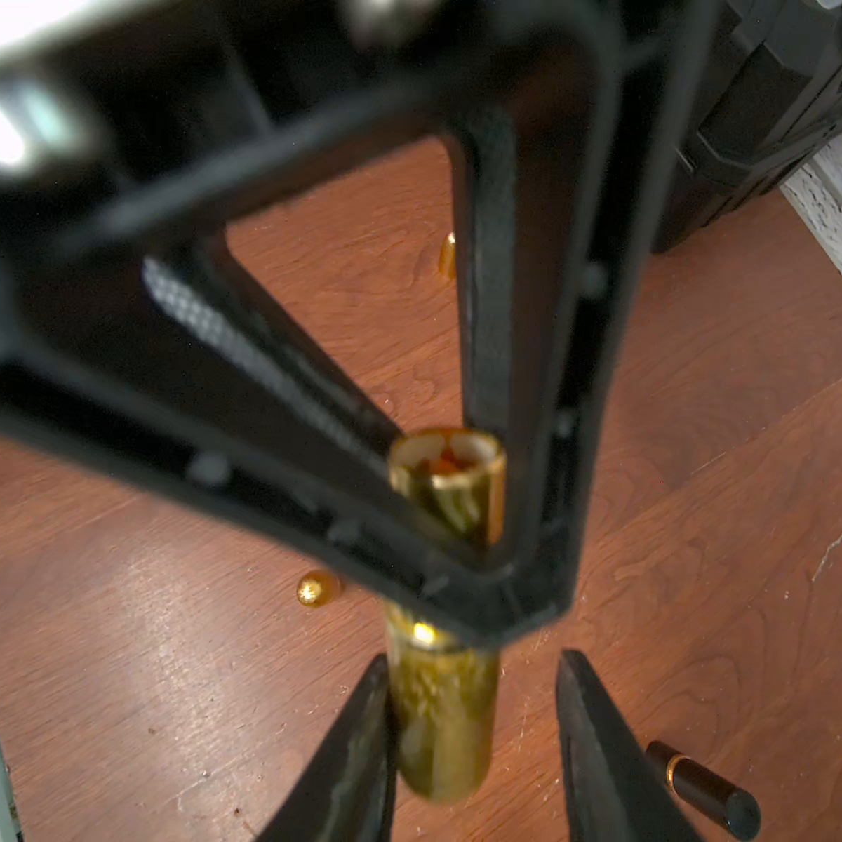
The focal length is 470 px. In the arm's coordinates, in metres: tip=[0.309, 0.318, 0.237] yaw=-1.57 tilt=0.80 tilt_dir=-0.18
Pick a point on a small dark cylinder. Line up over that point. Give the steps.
Small dark cylinder: at (714, 796)
Where the gripper would land: (488, 684)
Error right in the picture ~ 0.147 m
Error up in the picture ~ -0.079 m
Picture right, in the arm's axes = (cos(yaw), sin(yaw)) = (cos(-1.57), sin(-1.57)) = (0.001, -1.000)
Picture up, in the arm's axes = (-sin(yaw), cos(yaw)) = (1.000, 0.001)
Move = error right * picture right + error up * picture up = 0.147 * (0.001, -1.000) + (-0.079) * (1.000, 0.001) = (-0.079, -0.147) m
New position = tip + move = (0.309, 0.318) + (-0.079, -0.147) = (0.230, 0.171) m
Distance to move = sqrt((-0.079)**2 + (-0.147)**2) = 0.167 m
Lined up before the move (within 0.02 m)? 0.167 >= 0.02, so no
